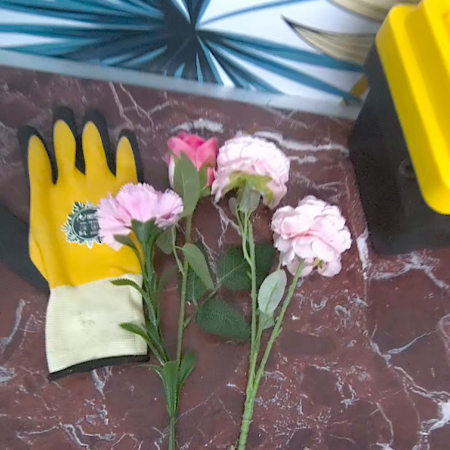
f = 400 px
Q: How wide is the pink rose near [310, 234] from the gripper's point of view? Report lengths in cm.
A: 6.7
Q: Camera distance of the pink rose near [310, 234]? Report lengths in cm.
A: 36.8
